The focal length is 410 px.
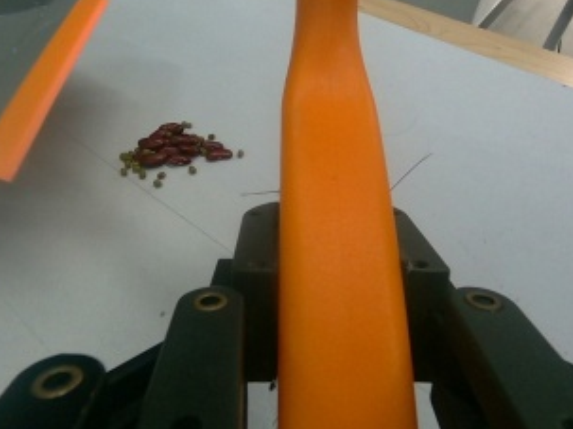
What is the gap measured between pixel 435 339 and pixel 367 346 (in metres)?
0.02

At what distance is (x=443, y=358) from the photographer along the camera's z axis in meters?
0.07

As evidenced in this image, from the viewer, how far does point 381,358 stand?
2.66 inches

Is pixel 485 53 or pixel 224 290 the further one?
pixel 485 53

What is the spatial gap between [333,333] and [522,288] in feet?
0.60

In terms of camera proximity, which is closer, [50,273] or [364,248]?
[364,248]

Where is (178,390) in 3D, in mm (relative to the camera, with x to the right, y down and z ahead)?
(-14, 22, 52)

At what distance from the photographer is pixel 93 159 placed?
263mm

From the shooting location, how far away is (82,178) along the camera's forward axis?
252 millimetres

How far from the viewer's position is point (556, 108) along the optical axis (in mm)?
319

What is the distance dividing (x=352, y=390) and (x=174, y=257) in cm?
16.8

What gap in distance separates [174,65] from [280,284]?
308 mm

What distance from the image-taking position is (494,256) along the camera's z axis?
0.740 ft

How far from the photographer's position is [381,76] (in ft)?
1.11

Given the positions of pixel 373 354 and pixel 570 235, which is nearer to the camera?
pixel 373 354

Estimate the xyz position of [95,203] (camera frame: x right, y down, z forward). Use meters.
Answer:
(-0.112, -0.007, 0.240)

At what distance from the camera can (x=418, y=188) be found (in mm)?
258

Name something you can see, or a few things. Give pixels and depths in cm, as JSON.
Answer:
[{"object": "orange handle", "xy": [333, 176], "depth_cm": 8.9}]
